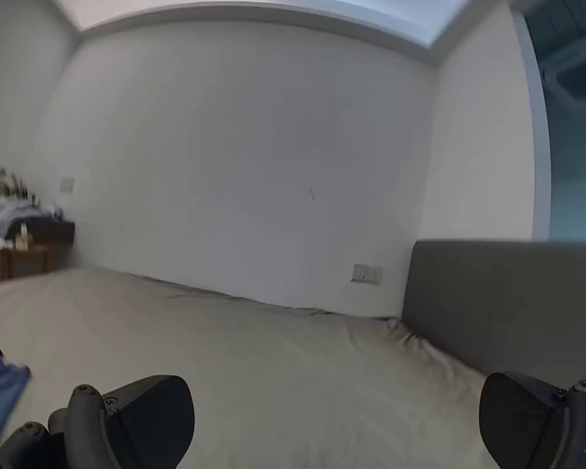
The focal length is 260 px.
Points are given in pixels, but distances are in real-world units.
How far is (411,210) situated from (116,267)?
6.206 ft

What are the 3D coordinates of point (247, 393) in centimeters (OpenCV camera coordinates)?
(-12.6, 37.7, 53.9)

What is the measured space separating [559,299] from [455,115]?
118.9 centimetres

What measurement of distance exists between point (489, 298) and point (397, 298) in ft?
2.485

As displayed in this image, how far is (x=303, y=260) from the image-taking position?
1418 mm

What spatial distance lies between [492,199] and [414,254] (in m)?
0.599

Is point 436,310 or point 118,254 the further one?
point 118,254

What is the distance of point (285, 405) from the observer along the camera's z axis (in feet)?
1.671

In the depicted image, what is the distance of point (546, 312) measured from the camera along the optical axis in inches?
16.36

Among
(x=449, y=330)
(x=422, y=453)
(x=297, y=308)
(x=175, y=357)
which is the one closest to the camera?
(x=422, y=453)

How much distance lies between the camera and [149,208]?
1428 mm

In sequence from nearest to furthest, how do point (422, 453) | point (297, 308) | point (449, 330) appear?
1. point (422, 453)
2. point (449, 330)
3. point (297, 308)

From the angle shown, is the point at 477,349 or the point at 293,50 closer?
the point at 477,349

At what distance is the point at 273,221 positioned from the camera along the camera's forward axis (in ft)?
4.671

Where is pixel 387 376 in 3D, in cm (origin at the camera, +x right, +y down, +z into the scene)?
(28.2, 44.7, 68.0)

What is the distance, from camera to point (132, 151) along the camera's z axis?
1.439m

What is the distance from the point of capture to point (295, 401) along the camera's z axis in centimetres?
52.6

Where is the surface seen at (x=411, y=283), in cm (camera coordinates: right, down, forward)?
(65.7, 27.0, 129.5)

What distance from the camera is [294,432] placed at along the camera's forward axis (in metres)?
0.412

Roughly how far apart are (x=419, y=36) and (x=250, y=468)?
7.557 ft

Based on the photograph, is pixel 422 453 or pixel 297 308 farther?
pixel 297 308

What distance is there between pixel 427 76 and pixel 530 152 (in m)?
1.212

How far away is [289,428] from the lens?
0.425m
